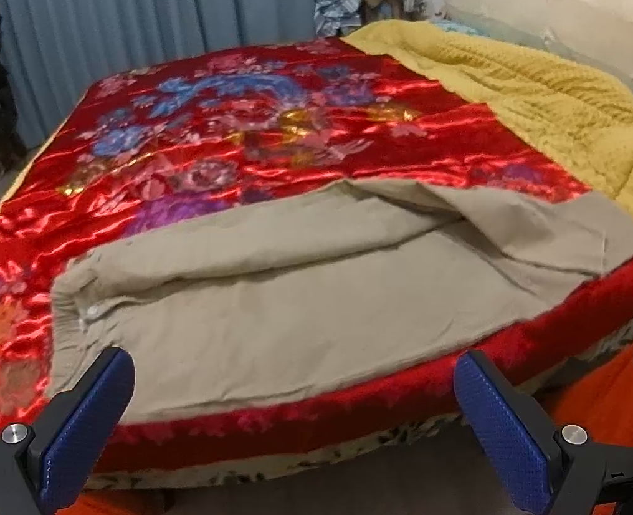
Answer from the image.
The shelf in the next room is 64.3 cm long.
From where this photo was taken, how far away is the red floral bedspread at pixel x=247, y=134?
76.0 centimeters
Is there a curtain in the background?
Yes, there is.
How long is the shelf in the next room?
64.3 cm
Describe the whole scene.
A bed is covered with a shiny red cloth patterned with colorful flowers, and a yellow textured blanket lies along its right side. A folded beige piece of clothing rests near the closest edge, with two blue-padded gripper fingers in front of it. Blue curtains hang behind the bed.
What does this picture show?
It shows a beige garment lying on a shiny red floral bed cover, with a gripper's two blue-padded fingers in the foreground.
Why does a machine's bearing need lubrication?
Lubrication reduces friction and wear between the moving parts.
